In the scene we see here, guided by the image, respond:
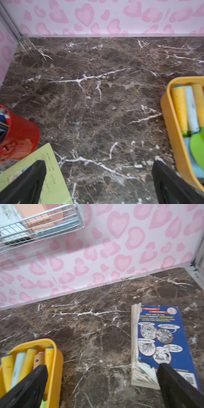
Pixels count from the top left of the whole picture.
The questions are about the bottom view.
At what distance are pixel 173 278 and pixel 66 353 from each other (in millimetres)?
450

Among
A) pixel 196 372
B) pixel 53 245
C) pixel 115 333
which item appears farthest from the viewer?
pixel 53 245

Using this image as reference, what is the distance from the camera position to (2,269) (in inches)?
18.11

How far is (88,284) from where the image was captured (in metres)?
0.538

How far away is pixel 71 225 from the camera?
0.245m

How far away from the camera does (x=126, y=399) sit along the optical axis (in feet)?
0.845

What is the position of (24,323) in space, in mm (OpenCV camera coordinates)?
(-324, 70, 473)

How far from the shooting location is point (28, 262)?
0.449 metres

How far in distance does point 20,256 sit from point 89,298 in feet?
0.992

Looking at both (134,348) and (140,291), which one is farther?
(140,291)

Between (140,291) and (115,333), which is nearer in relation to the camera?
(115,333)

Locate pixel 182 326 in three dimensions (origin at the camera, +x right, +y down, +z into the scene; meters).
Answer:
(0.208, 0.049, 0.299)

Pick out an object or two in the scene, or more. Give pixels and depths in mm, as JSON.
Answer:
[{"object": "blue comic book", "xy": [163, 341], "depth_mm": 284}]

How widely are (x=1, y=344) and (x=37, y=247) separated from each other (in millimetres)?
374

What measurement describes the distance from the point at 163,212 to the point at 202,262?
25.5 cm

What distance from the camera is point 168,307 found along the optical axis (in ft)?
1.106

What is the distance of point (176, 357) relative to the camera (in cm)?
26.0

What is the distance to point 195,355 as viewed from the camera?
0.910 ft
